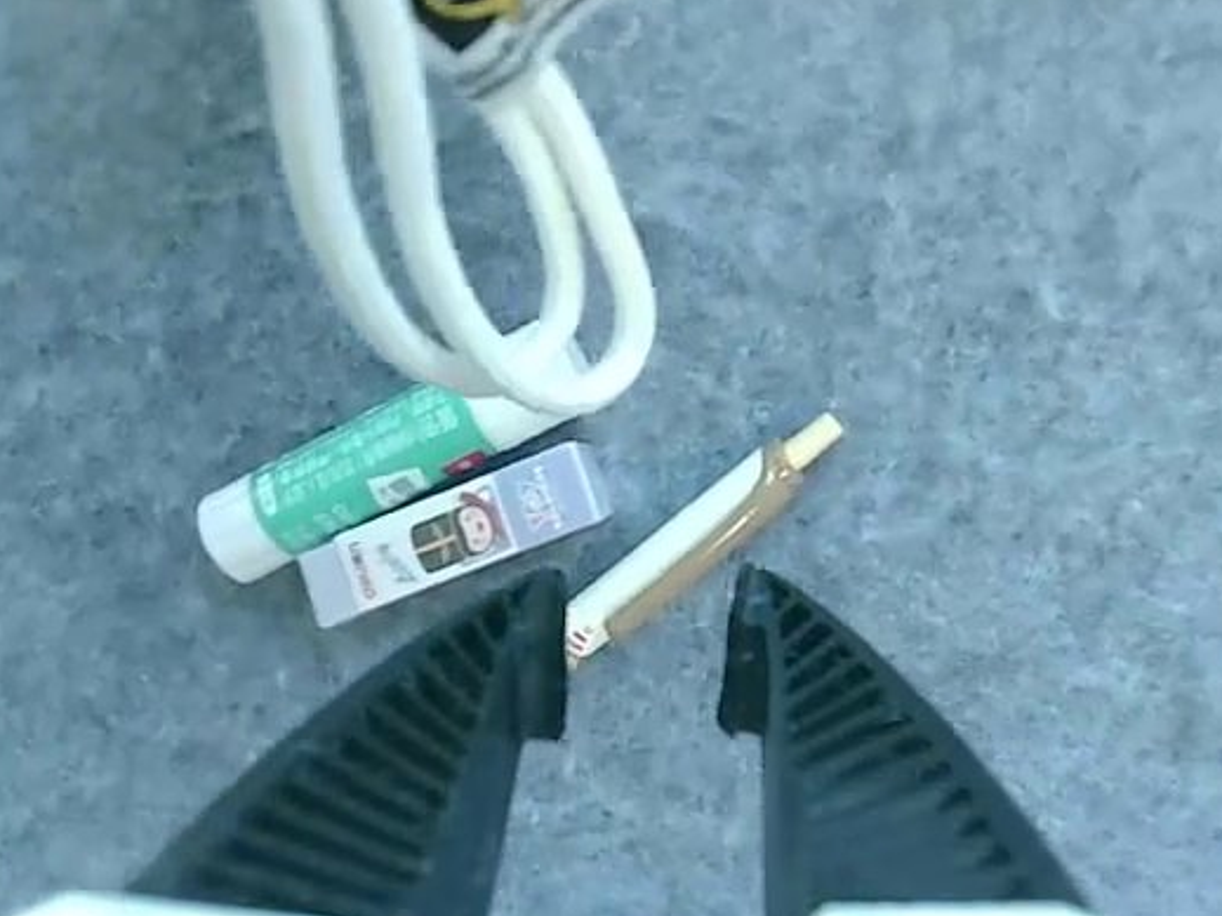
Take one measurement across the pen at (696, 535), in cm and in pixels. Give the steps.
True size ≈ 1.2 cm
Endpoints: (679, 514), (717, 561)
Size in pixels = √((717 − 679)² + (561 − 514)²) = 60 px
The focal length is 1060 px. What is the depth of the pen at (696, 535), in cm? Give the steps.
Depth = focal length × true size / size in pixels = 1060 × 1.2 / 60 = 21.2 cm
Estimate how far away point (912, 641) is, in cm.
20.6
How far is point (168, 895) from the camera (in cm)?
7.6
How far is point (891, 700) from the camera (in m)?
0.104
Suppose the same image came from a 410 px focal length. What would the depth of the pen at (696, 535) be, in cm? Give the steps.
Depth = focal length × true size / size in pixels = 410 × 1.2 / 60 = 8.2 cm
